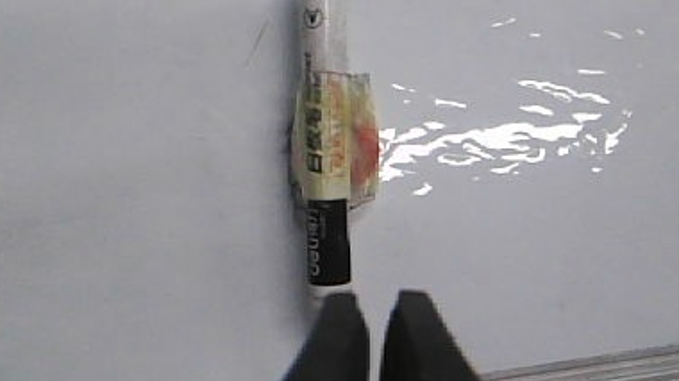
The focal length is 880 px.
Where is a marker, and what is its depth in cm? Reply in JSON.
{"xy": [326, 118], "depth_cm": 27.8}
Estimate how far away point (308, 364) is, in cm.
9.1
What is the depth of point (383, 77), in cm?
30.5
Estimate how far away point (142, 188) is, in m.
0.296
